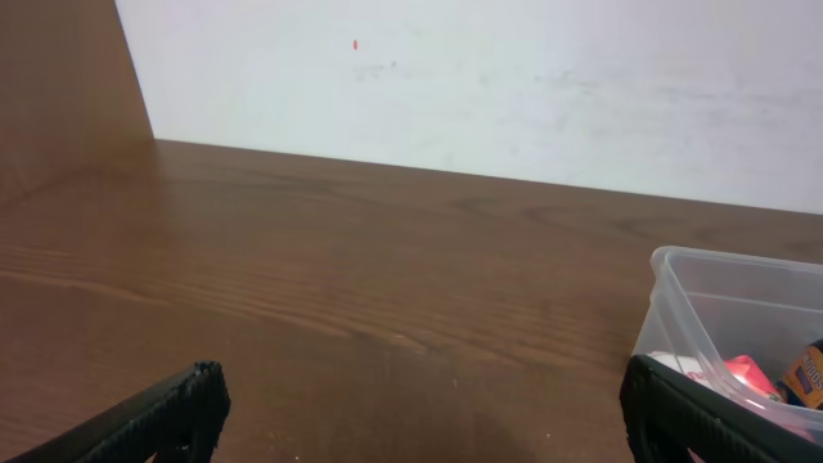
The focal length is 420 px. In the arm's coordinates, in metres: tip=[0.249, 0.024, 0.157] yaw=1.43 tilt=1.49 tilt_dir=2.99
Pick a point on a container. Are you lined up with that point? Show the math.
Container: at (720, 290)
Going straight down, the gripper lands: below the picture
Gap right in the picture ~ 0.228 m
Gap up in the picture ~ 0.171 m
Picture right, in the arm's axes = (cos(yaw), sin(yaw)) = (cos(1.43), sin(1.43)) = (0.140, 0.990)
Picture up, in the arm's axes = (-sin(yaw), cos(yaw)) = (-0.990, 0.140)
Move = gap right * picture right + gap up * picture up = 0.228 * (0.140, 0.990) + 0.171 * (-0.990, 0.140) = (-0.137, 0.250) m
New position = tip + move = (0.249, 0.024) + (-0.137, 0.250) = (0.112, 0.274) m
Length of the move = sqrt((-0.137)**2 + 0.250**2) = 0.285 m
Lined up (within 0.02 m)? 0.285 >= 0.02, so no
